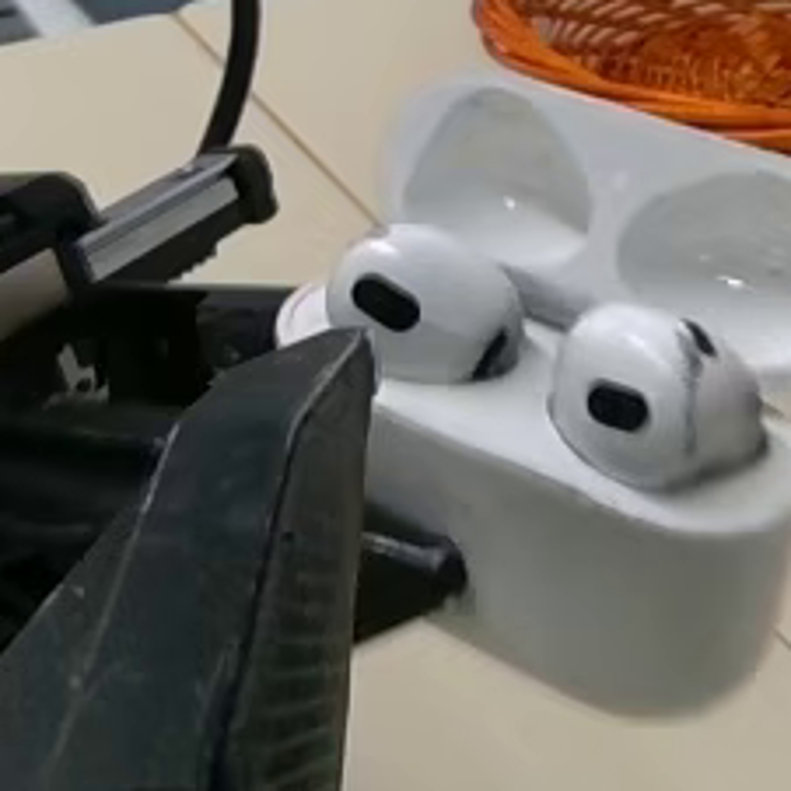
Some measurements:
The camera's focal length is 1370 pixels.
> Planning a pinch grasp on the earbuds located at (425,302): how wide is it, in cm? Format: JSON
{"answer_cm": 2.1}
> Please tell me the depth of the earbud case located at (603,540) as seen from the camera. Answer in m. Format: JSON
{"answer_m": 0.130}
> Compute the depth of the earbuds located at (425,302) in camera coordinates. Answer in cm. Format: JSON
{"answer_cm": 14.4}
